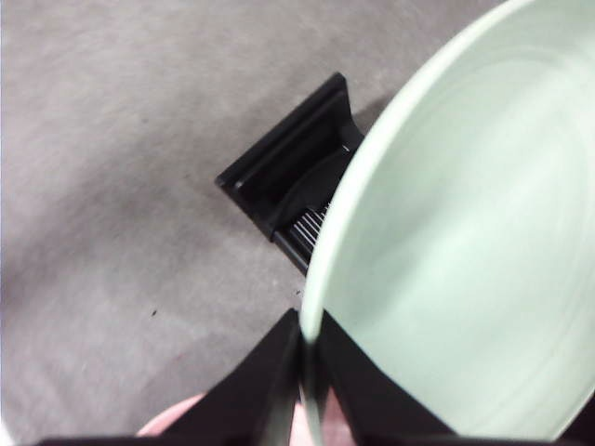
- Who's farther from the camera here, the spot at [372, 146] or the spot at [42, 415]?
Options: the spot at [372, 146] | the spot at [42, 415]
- the spot at [42, 415]
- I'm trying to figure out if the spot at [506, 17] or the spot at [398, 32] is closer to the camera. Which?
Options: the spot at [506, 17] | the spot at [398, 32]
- the spot at [506, 17]
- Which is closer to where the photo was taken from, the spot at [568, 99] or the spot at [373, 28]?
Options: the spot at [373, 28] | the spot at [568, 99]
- the spot at [568, 99]
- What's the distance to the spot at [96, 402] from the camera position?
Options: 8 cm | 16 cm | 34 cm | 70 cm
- 34 cm
